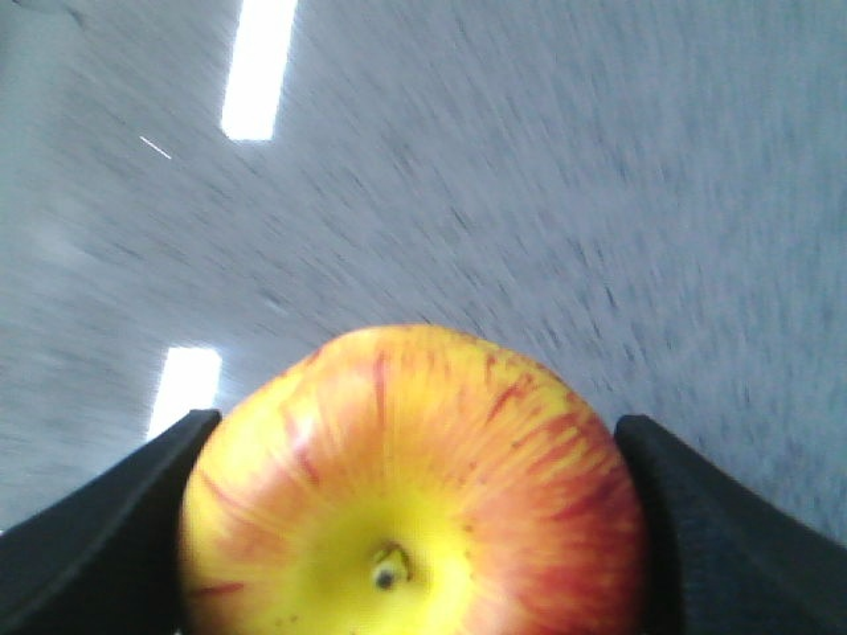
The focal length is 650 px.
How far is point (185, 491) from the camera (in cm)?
9.2
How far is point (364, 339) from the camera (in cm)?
9.4
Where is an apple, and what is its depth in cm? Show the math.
Location: (416, 483)
Edge pixels: (189, 479), (629, 479)
Span in pixels = 629 - 189 = 440 px
Physical span ≈ 6.1 cm
Depth = focal length · physical span / span in pixels = 650 · 6.1 / 440 = 9.0 cm
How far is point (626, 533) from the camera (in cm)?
8.8
